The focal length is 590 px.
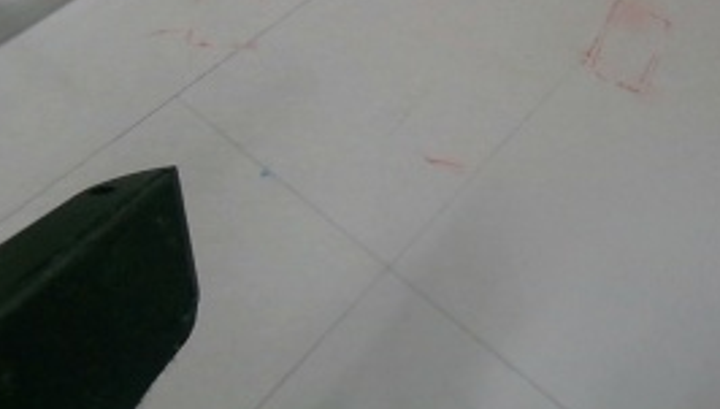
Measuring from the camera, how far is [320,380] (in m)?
0.160

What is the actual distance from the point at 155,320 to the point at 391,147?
12.5 cm

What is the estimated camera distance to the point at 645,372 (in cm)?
16.0

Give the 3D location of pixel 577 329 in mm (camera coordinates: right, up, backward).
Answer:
(65, -37, -166)

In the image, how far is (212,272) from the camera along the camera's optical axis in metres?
0.175

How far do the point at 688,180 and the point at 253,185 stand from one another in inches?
5.80

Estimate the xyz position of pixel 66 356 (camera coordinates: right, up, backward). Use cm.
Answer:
(-3.1, -1.7, -6.7)

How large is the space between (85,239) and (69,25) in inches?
6.92

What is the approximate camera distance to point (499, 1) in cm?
22.9

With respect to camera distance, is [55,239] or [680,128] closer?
[55,239]

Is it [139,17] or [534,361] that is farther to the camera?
[139,17]

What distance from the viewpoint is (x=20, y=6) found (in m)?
0.223

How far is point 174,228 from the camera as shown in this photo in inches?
3.35

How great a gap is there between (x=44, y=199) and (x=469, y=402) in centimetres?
13.7

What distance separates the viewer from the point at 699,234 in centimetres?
18.2

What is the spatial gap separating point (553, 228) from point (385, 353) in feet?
0.221

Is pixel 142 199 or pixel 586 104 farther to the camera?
pixel 586 104

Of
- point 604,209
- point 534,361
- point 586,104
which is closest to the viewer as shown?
point 534,361

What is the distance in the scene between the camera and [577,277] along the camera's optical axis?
0.572 ft

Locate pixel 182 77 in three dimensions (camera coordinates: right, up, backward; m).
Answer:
(-0.058, 0.042, -0.210)

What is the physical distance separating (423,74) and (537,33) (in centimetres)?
5.0

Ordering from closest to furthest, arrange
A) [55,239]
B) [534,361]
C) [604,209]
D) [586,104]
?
[55,239]
[534,361]
[604,209]
[586,104]

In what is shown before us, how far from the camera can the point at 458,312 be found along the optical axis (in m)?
0.169
